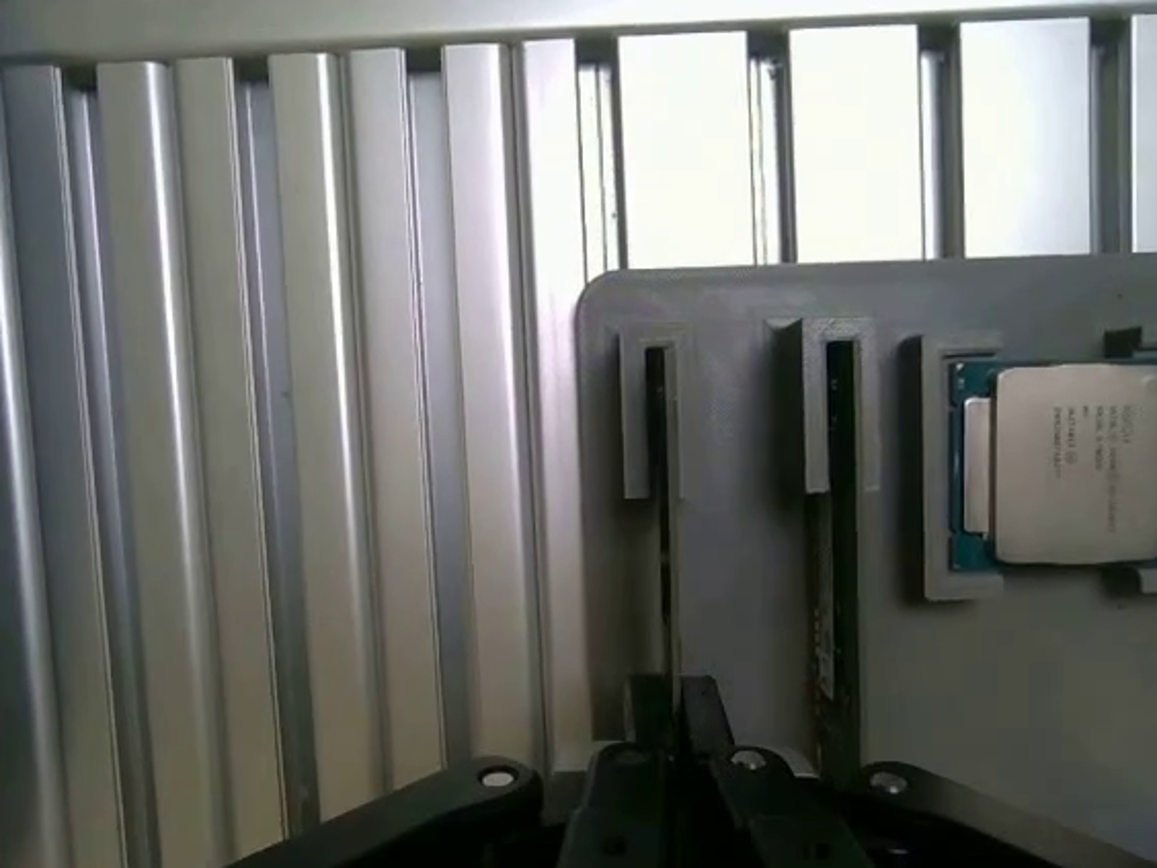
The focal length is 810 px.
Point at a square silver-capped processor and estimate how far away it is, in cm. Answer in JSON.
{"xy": [1084, 450], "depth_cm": 16.6}
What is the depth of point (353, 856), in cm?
8.5
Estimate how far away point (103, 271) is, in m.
0.19
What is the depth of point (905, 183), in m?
0.19
